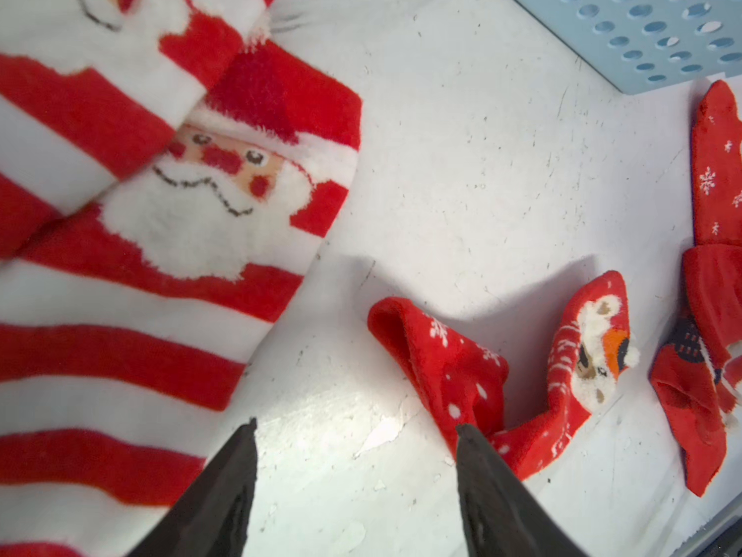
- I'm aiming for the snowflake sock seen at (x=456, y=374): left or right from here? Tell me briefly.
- Right, no doubt.
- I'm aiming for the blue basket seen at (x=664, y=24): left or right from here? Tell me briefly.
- Right, no doubt.
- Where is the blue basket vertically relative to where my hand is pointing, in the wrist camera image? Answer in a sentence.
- Shift 10.8 cm up to line up.
